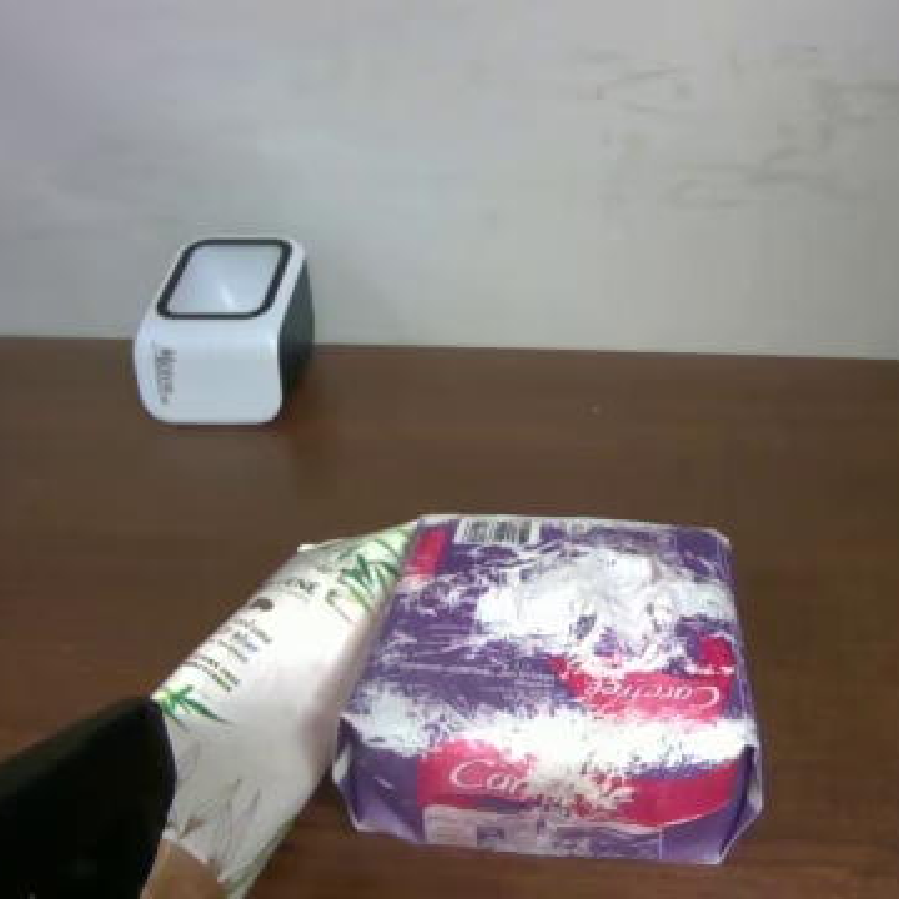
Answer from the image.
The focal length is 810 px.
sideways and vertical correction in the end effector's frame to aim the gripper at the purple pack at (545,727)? left: 0.8 cm and down: 10.5 cm
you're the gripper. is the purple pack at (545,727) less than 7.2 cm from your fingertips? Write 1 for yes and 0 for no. 0
